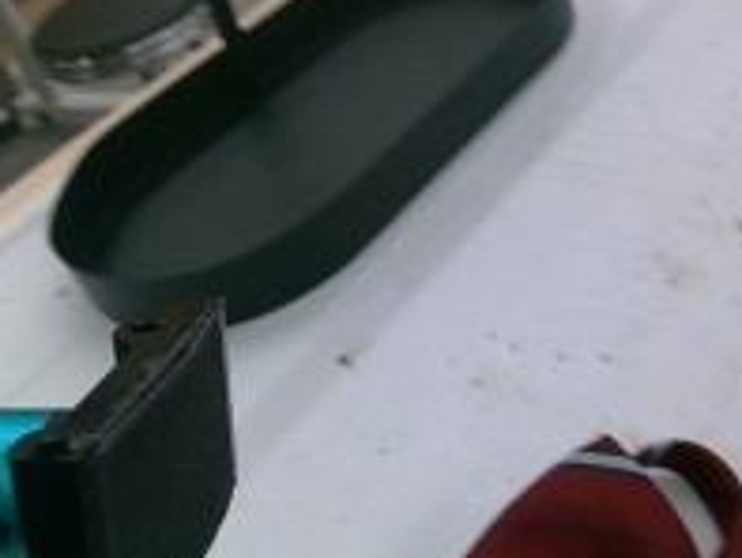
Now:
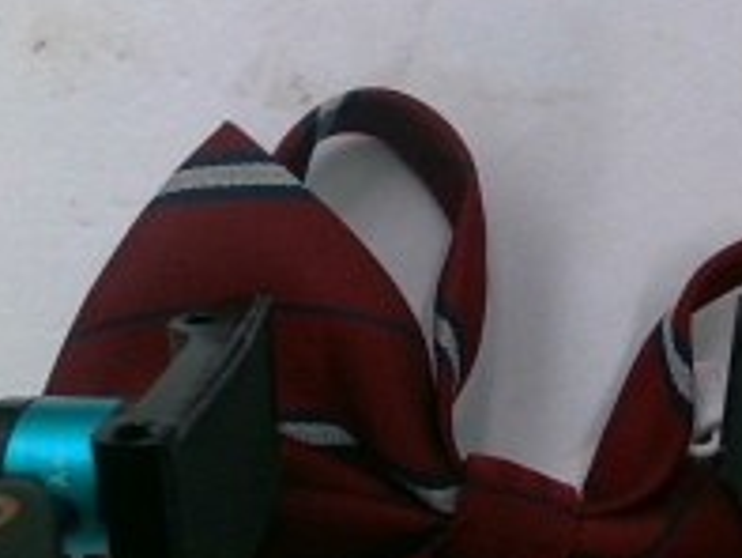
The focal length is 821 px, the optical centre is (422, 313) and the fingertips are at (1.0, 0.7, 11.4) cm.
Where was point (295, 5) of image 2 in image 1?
[639, 392]
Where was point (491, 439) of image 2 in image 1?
out of view
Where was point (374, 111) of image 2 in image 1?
[684, 458]
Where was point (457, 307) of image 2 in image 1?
out of view
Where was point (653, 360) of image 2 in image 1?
out of view
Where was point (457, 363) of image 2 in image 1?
out of view
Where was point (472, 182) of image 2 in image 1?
out of view
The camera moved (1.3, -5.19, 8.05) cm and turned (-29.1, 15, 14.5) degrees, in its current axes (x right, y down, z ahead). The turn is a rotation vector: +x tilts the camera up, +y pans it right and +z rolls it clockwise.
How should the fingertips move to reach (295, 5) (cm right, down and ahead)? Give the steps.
In image 1: (639, 392)
Lens distortion: small
Without the rotation = (639, 392) rotated by (29.1, -15, -14.5) degrees = (384, -73)
Parallax in x = 384 - 295 = 89 px
Pixels from centre = 384 - 422 = -38 px
Depth = (focal length * move right - pixels from centre * move ahead) / parallax = (821 * 1.3 - (-38) * 8.05) / 89 = (1067.3 - (-305.9)) / 89 = 1373.2 / 89 = 15.4 cm
Right of the camera = (x - centre x) * depth / focal length = (295 - 422) * 15.4 / 821 = -2.4 cm
Down from the camera = (y - centre y) * depth / focal length = (5 - 313) * 15.4 / 821 = -5.8 cm
Offset = (right, down, depth) - fingertips = (-2.4, -5.8, 15.4) - (1.0, 0.7, 11.4) = (-3.4, -6.5, 4.0) cm
Between the fingers? no
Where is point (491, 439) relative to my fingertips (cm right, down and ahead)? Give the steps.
In image 1: out of view, so can't triangulate
Depth by eye: about 13.2 cm
Right of the camera = (x - centre x) * depth / focal length = (491 - 422) * 13.2 / 821 = 1.1 cm
Down from the camera = (y - centre y) * depth / focal length = (439 - 313) * 13.2 / 821 = 2.0 cm
Offset = (right, down, depth) - fingertips = (1.1, 2.0, 13.2) - (1.0, 0.7, 11.4) = (0.1, 1.3, 1.8) cm
Between the fingers? maybe
